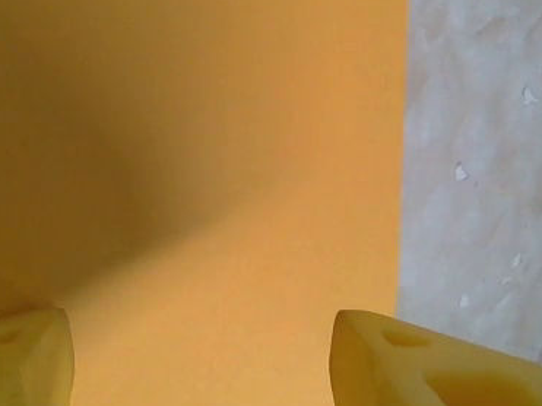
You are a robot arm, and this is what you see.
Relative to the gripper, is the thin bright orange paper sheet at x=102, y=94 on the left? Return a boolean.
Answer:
true
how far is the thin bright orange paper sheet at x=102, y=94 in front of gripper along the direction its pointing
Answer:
about 0.014 meters
